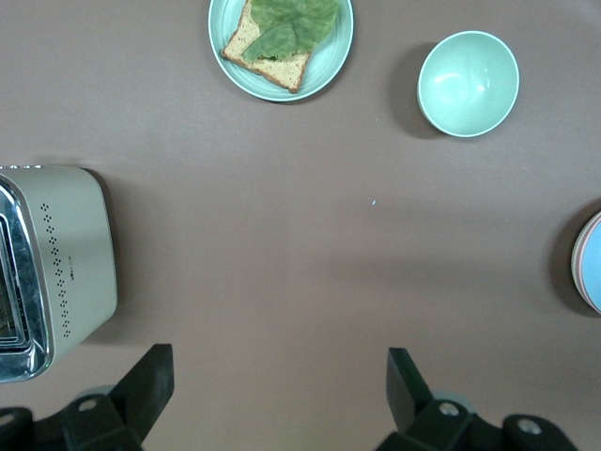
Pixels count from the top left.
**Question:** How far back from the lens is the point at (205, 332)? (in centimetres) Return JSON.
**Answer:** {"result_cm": 60.0}

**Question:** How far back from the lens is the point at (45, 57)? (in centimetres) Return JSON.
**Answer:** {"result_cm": 52.6}

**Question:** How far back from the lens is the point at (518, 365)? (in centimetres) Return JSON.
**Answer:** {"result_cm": 60.8}

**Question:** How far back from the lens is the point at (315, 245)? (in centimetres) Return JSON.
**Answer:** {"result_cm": 57.5}

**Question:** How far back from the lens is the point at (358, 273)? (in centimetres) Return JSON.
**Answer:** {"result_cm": 58.3}

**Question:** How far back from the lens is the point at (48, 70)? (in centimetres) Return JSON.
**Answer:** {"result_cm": 52.9}

